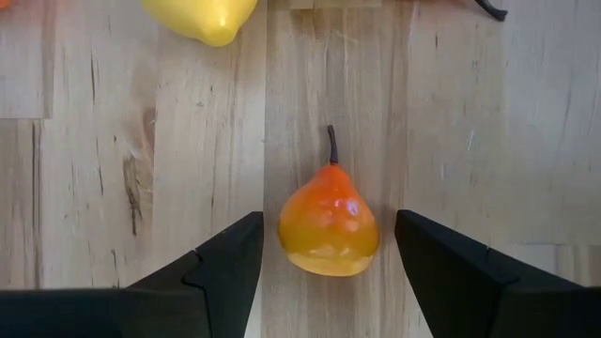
How far away from the fingertips is the orange pear-shaped fruit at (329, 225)?
0.8 inches
